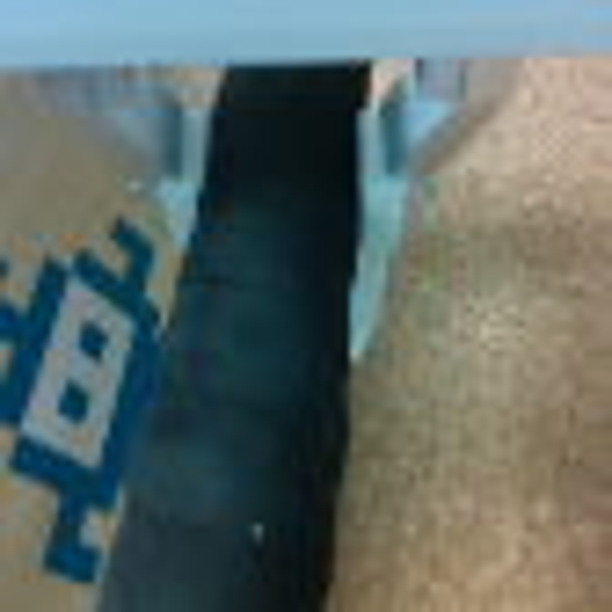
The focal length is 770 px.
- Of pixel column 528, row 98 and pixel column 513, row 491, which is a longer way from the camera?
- Pixel column 528, row 98.
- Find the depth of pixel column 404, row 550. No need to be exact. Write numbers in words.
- Nine inches.
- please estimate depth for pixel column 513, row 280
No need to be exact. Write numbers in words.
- Eleven inches.
